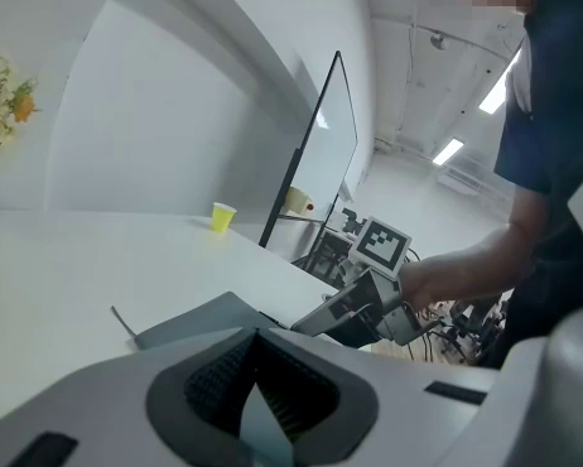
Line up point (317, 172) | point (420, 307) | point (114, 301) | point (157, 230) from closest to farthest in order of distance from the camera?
point (114, 301) → point (420, 307) → point (157, 230) → point (317, 172)

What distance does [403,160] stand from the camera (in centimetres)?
459.7

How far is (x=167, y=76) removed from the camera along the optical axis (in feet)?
1.405

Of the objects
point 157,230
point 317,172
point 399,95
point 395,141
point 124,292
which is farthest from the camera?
point 395,141

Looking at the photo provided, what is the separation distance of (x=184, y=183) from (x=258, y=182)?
0.539m

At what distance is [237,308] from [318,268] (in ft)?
10.110

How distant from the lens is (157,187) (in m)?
0.585

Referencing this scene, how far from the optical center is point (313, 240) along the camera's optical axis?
3290 mm

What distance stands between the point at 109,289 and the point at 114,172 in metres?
0.492

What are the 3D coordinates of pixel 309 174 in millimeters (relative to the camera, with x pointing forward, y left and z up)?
(1047, -107, 327)

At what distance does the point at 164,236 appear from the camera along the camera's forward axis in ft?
1.168

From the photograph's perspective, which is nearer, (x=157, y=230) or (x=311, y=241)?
(x=157, y=230)

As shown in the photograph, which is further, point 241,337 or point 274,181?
point 274,181

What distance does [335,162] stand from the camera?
1.409 metres

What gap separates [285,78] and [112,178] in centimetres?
88.2

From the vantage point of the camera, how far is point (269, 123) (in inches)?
39.54

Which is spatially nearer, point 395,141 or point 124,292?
point 124,292

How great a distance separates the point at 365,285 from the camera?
0.726 ft

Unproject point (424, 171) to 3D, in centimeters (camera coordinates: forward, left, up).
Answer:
(443.6, -346.4, 158.1)

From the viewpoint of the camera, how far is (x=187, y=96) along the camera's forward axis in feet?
1.735

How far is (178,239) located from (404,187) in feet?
17.688

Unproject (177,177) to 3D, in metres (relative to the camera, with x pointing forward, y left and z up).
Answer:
(0.648, 0.446, 0.230)

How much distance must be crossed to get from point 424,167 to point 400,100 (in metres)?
2.410
